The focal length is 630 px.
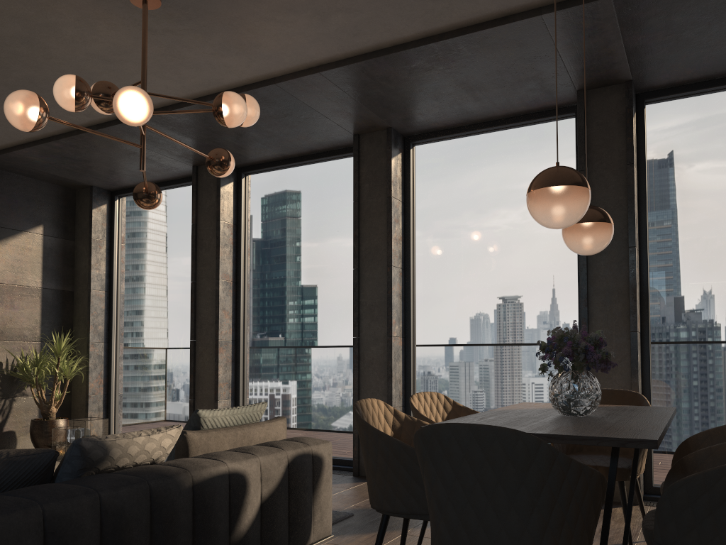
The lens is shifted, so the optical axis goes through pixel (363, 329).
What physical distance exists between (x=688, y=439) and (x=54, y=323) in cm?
657

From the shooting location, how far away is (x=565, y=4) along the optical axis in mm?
3575

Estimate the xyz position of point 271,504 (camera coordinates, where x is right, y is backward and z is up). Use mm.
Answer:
(-412, -2828, -790)

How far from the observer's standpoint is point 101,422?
451 centimetres

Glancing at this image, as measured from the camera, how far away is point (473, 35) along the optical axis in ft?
12.7

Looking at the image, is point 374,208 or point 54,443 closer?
point 54,443

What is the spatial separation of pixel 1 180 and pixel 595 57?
19.4 feet

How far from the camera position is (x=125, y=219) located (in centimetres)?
736

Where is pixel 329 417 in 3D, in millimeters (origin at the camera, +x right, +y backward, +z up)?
(-318, -5914, -827)

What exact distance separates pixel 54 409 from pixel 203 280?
212 cm

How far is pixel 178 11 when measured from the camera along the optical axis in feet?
12.1

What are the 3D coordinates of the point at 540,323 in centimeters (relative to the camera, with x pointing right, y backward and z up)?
(142, -501, 5)

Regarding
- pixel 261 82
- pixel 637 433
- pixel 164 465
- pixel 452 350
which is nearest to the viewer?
pixel 637 433

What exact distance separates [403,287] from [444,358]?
721 millimetres

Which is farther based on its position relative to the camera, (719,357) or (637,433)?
(719,357)

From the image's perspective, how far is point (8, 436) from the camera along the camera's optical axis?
6.62 m

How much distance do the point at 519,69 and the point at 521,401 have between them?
249cm

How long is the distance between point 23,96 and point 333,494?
321cm

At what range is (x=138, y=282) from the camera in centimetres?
721

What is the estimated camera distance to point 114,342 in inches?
290

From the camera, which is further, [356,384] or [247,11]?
[356,384]

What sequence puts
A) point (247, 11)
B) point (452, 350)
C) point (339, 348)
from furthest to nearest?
1. point (339, 348)
2. point (452, 350)
3. point (247, 11)

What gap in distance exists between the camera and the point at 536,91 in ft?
15.4
